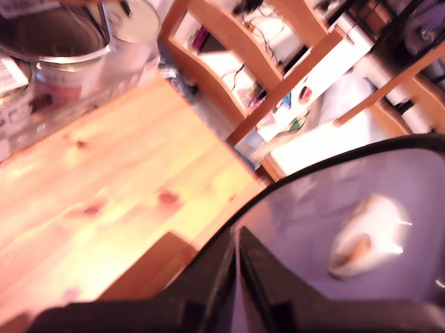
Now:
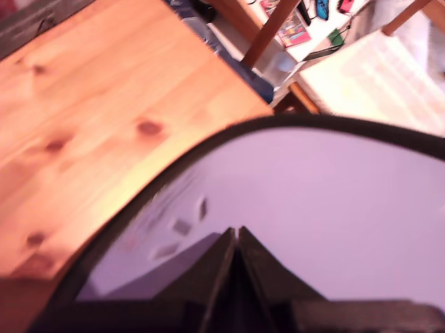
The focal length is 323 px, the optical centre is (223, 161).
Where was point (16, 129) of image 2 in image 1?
[60, 194]
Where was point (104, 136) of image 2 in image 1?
[132, 203]
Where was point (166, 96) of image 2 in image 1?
[181, 171]
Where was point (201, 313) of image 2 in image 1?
on the gripper
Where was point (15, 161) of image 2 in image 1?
[58, 222]
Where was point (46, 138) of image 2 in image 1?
[84, 203]
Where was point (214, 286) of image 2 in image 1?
on the gripper
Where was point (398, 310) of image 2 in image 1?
on the gripper
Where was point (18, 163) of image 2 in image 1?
[61, 224]
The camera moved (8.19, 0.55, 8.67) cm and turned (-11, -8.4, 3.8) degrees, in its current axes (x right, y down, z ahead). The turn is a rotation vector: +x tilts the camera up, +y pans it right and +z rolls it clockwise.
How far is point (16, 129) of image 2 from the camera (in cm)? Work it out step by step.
Same point in image 1: (60, 194)
Lens distortion: small
Corrected for the turn = (60, 194) rotated by (11, 8.4, -3.8) degrees = (117, 140)
Shift in x = 117 - 16 = 101 px
Pixels from centre = 117 - 223 = -106 px
Depth = (focal length · move right - pixels from centre · move ahead) / shift = (323 · 8.19 - (-106) · 8.67) / 101 = (2645.37 - (-919.02)) / 101 = 3564.39 / 101 = 35.3 cm
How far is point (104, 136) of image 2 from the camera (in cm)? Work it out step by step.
Same point in image 1: (132, 203)
Lens distortion: small
Corrected for the turn = (132, 203) rotated by (11, 8.4, -3.8) degrees = (183, 145)
Shift in x = 183 - 104 = 79 px
Pixels from centre = 183 - 223 = -40 px
Depth = (focal length · move right - pixels from centre · move ahead) / shift = (323 · 8.19 - (-40) · 8.67) / 79 = (2645.37 - (-346.8)) / 79 = 2992.17 / 79 = 37.9 cm
